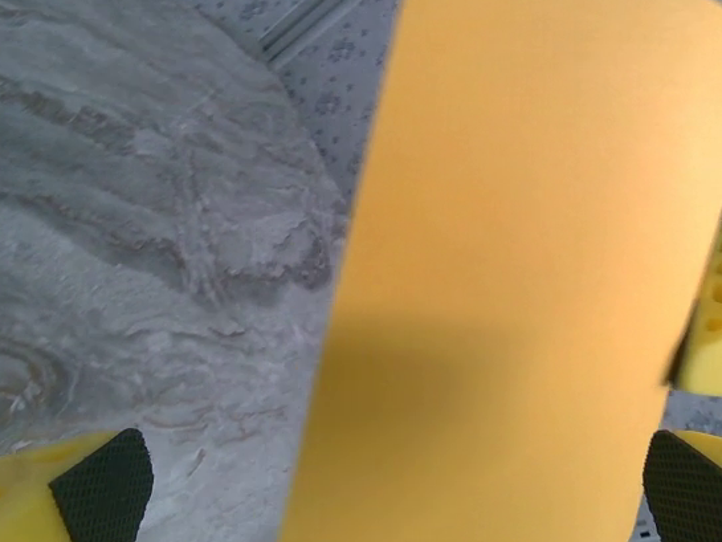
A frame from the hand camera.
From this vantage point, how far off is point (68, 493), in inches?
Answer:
2.9 inches
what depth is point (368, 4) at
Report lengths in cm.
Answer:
81.4 centimeters
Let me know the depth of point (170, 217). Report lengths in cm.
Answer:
47.3 centimeters
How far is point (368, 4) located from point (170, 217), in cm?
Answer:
53.9 centimeters
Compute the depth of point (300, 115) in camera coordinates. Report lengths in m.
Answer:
0.891 meters
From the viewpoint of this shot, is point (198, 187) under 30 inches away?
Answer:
yes
